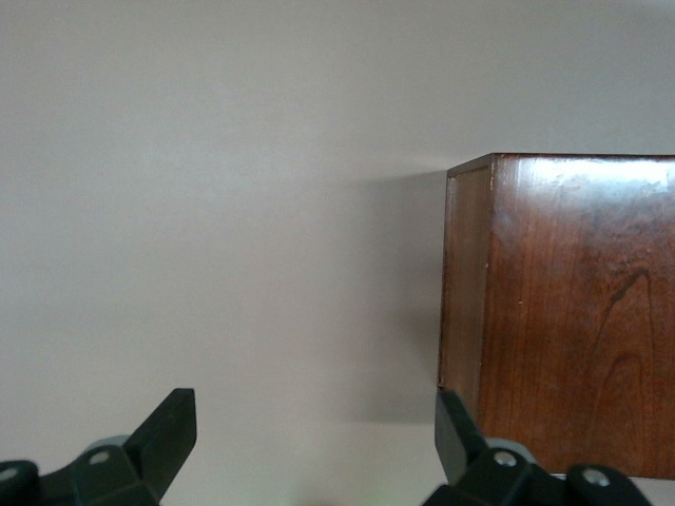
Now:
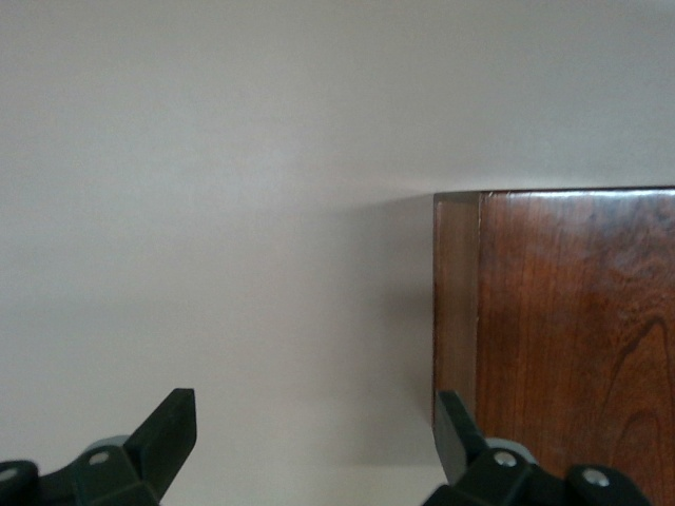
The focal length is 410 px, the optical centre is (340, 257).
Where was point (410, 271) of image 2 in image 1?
[423, 241]
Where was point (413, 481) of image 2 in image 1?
[418, 438]
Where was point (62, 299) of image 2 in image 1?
[102, 256]
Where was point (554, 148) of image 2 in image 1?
[557, 133]
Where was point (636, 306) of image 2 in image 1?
[625, 258]
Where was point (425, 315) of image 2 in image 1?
[435, 282]
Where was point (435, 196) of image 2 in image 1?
[448, 172]
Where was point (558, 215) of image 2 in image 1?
[560, 177]
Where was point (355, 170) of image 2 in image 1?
[377, 146]
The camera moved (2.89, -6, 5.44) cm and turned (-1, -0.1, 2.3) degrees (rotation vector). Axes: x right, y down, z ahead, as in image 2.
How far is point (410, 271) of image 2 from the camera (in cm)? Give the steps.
In image 1: (423, 241)
Lens distortion: small
Corrected for the turn = (423, 241) rotated by (1, 0.1, -2.3) degrees = (423, 230)
Disparity in y = 230 − 271 = -41 px
Pixels from centre = 230 − 257 = -27 px
Depth = (focal length × move down − pixels from centre × move ahead) / disparity = (410 × (-6) − (-27) × 5.44) / (-41) = (-2460 − (-146.88)) / (-41) = -2313.12 / (-41) = 56.4 cm
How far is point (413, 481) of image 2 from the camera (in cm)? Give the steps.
In image 1: (418, 438)
Lens distortion: small
Corrected for the turn = (418, 438) rotated by (1, 0.1, -2.3) degrees = (425, 426)
Disparity in y = 426 − 481 = -55 px
Pixels from centre = 426 − 257 = 169 px
Depth = (focal length × move down − pixels from centre × move ahead) / disparity = (410 × (-6) − 169 × 5.44) / (-55) = (-2460 − 919.36) / (-55) = -3379.36 / (-55) = 61.4 cm
